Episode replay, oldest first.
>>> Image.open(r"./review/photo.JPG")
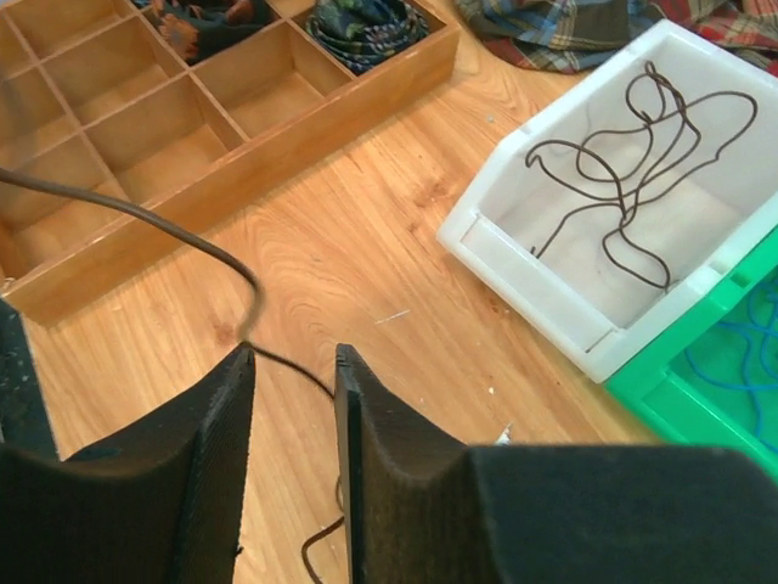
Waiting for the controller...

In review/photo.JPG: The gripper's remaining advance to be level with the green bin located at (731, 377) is 2.6 in.
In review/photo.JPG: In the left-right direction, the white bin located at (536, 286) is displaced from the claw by 4.8 in right.
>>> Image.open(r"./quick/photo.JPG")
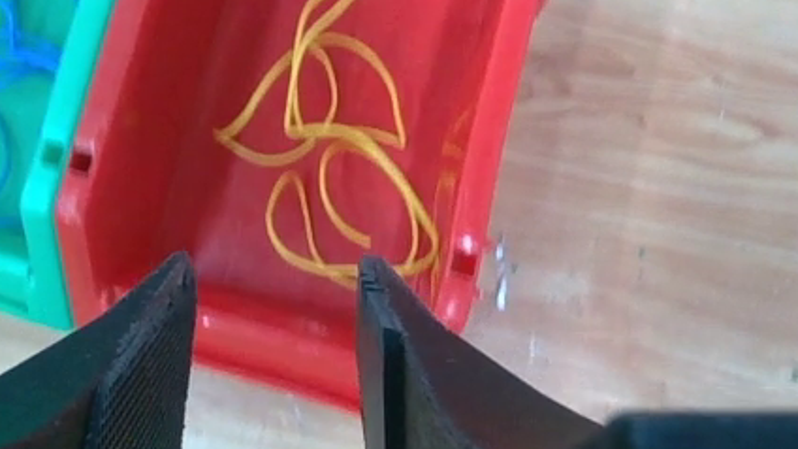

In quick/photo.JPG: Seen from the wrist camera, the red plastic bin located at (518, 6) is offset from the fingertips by 2.5 in right.
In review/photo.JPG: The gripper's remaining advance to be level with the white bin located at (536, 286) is 4.0 in.
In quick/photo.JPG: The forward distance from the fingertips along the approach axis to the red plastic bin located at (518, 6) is 4.0 in.
